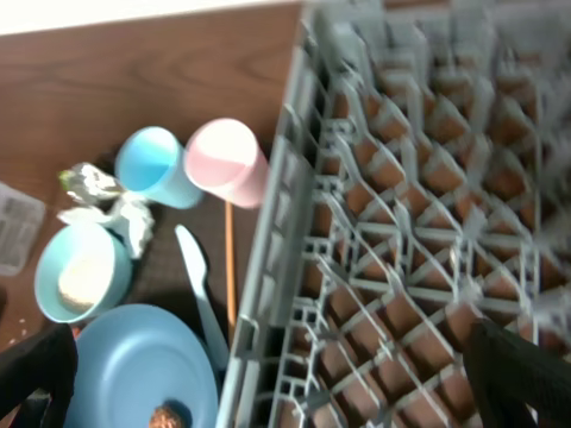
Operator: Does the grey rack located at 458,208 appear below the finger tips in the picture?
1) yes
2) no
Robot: 2
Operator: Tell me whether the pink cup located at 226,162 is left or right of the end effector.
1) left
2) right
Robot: 1
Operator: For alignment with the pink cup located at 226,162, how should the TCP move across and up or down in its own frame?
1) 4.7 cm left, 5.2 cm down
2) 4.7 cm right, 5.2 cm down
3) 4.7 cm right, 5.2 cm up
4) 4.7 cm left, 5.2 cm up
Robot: 1
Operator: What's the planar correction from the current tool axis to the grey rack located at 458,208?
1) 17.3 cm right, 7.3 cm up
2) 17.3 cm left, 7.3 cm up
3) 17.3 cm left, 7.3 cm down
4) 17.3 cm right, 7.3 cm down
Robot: 4
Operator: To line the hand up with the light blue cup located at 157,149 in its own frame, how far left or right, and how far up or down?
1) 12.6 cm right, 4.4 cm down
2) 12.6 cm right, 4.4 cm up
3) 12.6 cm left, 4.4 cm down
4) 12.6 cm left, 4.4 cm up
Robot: 3
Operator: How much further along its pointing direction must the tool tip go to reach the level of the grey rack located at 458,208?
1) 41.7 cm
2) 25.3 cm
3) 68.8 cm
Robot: 2
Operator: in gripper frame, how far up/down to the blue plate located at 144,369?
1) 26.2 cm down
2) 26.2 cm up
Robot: 1
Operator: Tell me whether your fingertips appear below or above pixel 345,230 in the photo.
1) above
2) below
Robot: 2
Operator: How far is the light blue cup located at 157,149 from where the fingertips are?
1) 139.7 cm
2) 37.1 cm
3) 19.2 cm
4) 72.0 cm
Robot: 2
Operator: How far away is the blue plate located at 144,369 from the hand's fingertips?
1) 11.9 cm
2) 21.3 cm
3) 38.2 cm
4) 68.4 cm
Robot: 3
